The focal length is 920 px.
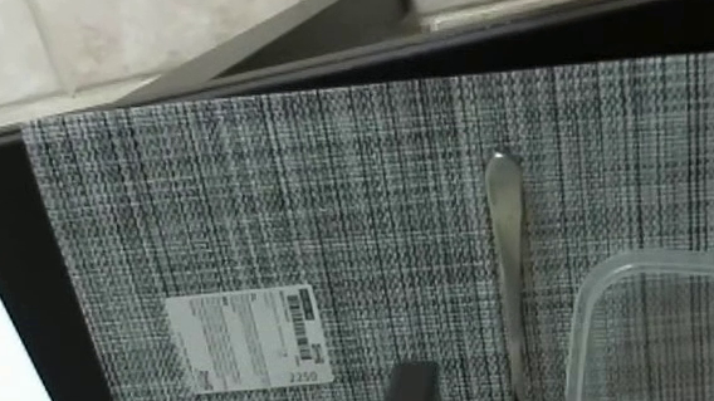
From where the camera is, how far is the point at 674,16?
0.308 metres

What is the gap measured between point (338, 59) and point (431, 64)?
0.122 ft

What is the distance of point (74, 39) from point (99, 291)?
0.814m

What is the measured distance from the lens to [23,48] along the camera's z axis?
3.813 ft

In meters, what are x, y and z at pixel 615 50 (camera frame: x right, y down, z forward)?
(0.089, -0.052, 0.316)

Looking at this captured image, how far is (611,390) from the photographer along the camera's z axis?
0.360 metres

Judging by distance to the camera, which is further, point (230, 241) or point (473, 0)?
point (473, 0)

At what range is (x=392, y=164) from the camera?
34.6 cm

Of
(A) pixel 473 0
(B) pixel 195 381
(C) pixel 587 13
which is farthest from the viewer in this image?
(A) pixel 473 0

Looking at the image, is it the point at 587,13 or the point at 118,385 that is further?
the point at 118,385

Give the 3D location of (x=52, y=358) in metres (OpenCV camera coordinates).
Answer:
(-0.125, 0.067, 0.404)

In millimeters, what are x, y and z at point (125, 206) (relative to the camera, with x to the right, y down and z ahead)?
(-87, 3, 373)

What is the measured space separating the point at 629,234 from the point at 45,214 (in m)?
0.224

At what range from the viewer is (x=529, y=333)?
0.358m

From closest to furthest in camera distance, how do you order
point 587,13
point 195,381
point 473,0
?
1. point 587,13
2. point 195,381
3. point 473,0

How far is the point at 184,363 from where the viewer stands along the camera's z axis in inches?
15.49

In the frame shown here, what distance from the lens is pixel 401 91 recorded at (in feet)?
1.103

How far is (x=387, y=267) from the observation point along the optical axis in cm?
36.1

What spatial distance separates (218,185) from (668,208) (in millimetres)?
169

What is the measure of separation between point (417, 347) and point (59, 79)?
2.942 ft

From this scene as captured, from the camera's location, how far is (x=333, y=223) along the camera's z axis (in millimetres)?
359

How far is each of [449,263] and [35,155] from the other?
0.522ft
